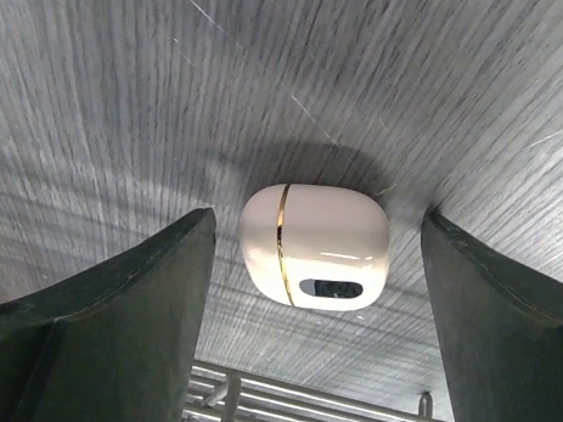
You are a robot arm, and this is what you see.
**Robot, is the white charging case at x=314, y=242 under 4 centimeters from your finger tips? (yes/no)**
yes

